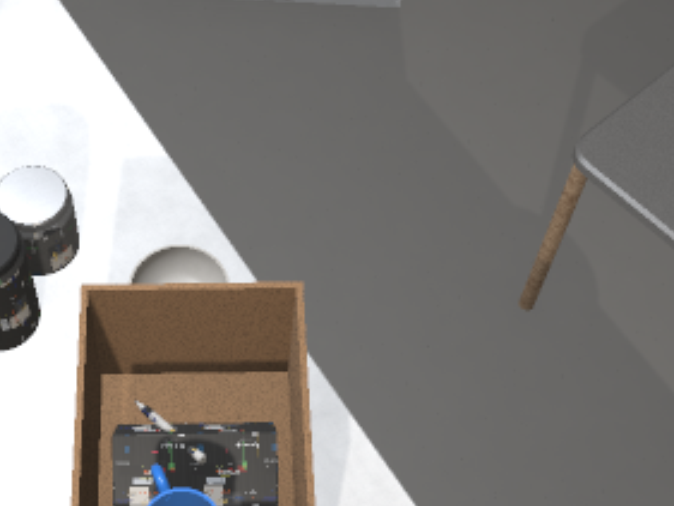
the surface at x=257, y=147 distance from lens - 2.54 m
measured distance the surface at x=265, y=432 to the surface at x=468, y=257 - 1.33 m
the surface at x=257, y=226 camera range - 2.44 m
